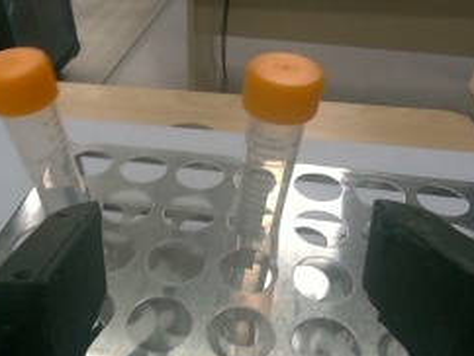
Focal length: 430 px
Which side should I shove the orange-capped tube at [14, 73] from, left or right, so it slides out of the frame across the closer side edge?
right
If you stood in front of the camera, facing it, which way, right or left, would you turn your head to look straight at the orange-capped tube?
right
